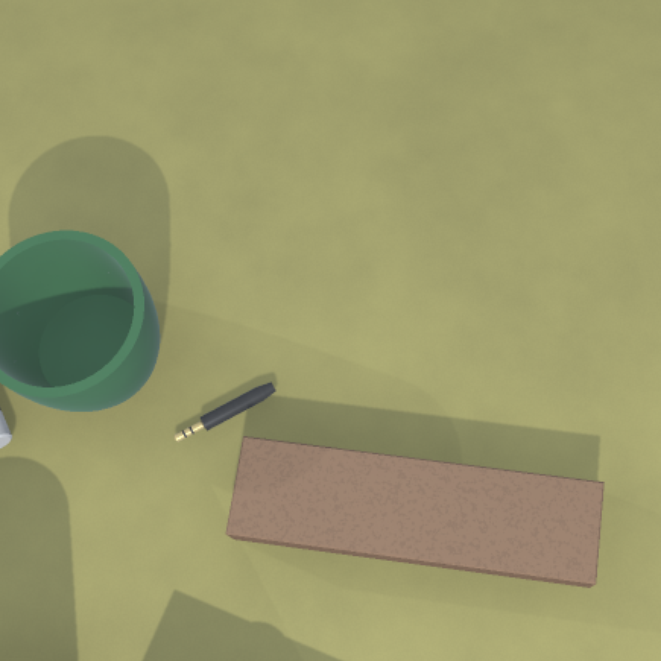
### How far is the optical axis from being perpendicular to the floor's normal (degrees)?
71

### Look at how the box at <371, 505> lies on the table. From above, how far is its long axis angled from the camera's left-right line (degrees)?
9

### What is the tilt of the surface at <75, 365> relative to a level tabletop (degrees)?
0

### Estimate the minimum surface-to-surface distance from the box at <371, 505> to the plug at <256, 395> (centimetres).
1.5

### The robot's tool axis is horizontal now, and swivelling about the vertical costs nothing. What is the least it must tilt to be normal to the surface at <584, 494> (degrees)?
90

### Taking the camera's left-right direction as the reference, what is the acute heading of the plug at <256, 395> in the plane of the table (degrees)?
28

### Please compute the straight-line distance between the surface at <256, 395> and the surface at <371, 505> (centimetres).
7.4

